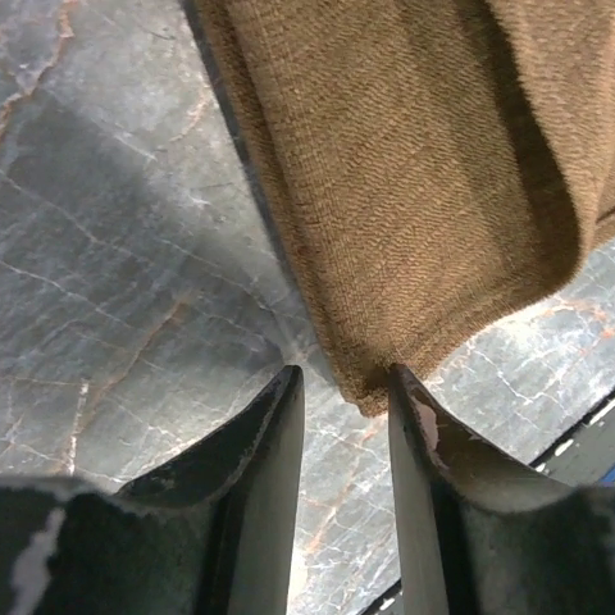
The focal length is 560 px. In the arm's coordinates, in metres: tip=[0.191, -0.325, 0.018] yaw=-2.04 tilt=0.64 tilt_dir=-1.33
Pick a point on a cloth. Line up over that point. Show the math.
Cloth: pixel (472, 131)
Where the gripper would land: (343, 378)
Gap right in the picture ≈ 0.039 m
Gap up in the picture ≈ 0.060 m
Picture right, in the arm's axes = (cos(yaw), sin(yaw)) = (cos(-2.04), sin(-2.04)) = (-0.452, -0.892)
Picture up, in the arm's axes = (-sin(yaw), cos(yaw)) = (0.892, -0.452)
Move = gap right × picture right + gap up × picture up = 0.039 × (-0.452, -0.892) + 0.060 × (0.892, -0.452) = (0.036, -0.062) m
Goal = tip + move = (0.191, -0.325) + (0.036, -0.062) = (0.227, -0.387) m
Length of the move = √(0.036² + (-0.062)²) = 0.072 m
Already lined up (within 0.02 m)? 0.072 ≥ 0.02, so no
